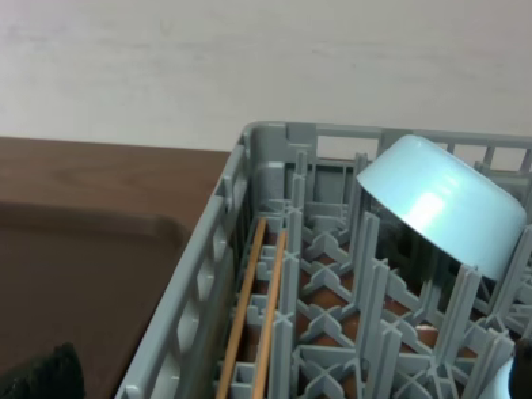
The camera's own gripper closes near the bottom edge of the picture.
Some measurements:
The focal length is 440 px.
Is the light blue cup at (467,215) left or right of the gripper, and by how much? Report lengths in inches. Answer in JSON. Positive means right. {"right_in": 4.1}
how far ahead of the gripper tips is the light blue cup at (467,215) along its axis
Report lengths in inches. Answer in JSON. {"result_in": 6.4}
